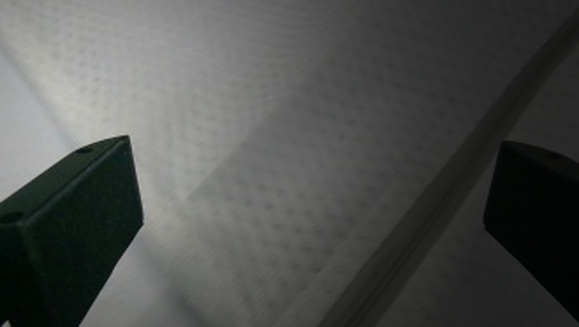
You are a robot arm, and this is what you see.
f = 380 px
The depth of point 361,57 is 16.8 centimeters.
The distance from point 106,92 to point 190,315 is 10.0 centimeters.
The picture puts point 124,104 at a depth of 15.9 centimeters.
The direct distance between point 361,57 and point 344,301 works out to 10.2 centimeters.
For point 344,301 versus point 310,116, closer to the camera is point 344,301.
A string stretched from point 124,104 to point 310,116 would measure 7.8 centimeters.
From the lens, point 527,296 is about 11.0 centimeters away.
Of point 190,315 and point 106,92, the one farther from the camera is point 106,92.
